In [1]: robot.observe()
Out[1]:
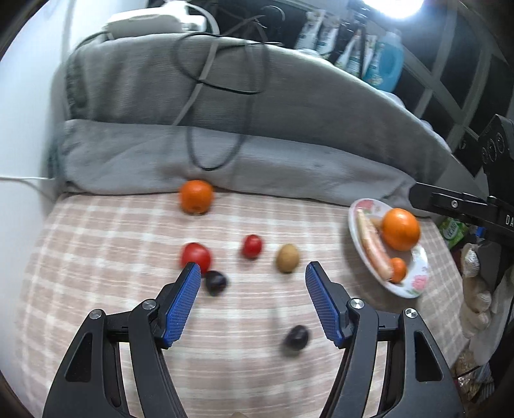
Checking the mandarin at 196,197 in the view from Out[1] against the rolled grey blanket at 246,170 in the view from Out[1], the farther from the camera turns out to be the rolled grey blanket.
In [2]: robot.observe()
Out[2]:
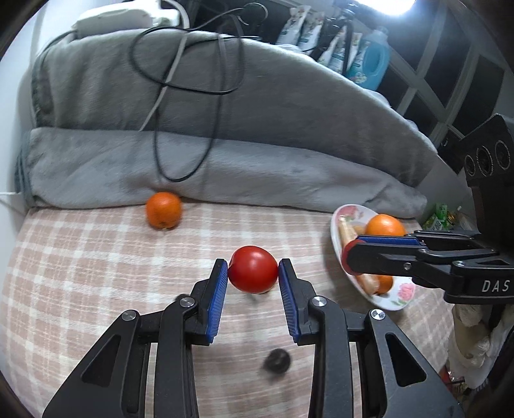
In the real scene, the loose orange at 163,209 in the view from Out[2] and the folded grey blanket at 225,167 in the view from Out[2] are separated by 8.5 cm, point to point.
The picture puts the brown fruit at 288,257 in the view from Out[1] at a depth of 19.9 cm.
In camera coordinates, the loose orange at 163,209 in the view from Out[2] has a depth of 18.7 cm.
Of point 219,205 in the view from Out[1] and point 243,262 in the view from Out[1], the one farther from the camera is point 219,205 in the view from Out[1].
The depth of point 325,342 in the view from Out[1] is 16.1 cm.
